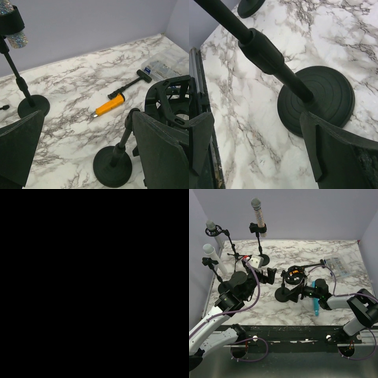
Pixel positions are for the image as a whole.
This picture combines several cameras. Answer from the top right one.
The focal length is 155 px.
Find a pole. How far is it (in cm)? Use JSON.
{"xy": [261, 53], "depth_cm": 12.4}
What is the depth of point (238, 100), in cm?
33.5
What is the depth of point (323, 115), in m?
0.20
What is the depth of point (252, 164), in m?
0.25
